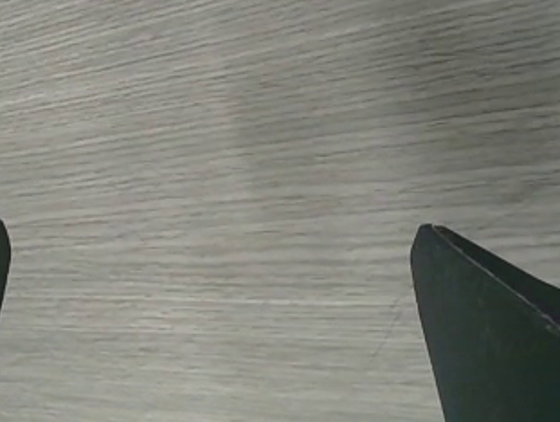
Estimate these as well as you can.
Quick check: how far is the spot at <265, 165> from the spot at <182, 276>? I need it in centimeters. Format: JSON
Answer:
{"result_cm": 5.7}
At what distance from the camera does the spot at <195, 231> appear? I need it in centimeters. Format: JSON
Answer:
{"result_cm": 25.2}
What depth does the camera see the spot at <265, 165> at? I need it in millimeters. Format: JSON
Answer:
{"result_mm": 233}
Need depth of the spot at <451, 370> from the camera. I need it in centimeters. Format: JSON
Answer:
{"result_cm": 13.0}
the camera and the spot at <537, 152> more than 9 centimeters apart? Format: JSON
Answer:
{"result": true}
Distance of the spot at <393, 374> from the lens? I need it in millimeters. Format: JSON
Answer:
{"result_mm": 237}
